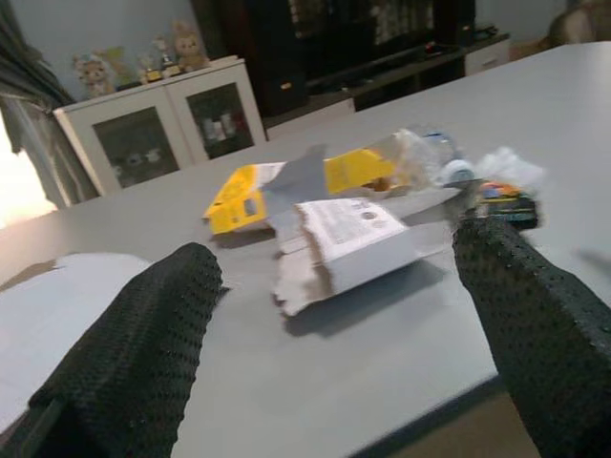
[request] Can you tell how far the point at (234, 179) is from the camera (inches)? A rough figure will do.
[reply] 19 inches
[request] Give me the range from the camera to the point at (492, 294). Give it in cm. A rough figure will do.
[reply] 8 centimeters
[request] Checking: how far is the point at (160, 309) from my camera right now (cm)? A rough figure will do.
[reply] 7 centimeters
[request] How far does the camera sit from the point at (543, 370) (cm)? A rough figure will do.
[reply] 7 centimeters
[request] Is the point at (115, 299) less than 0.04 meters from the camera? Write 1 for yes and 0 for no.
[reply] 0
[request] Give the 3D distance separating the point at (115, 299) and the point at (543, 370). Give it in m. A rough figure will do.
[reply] 0.08 meters
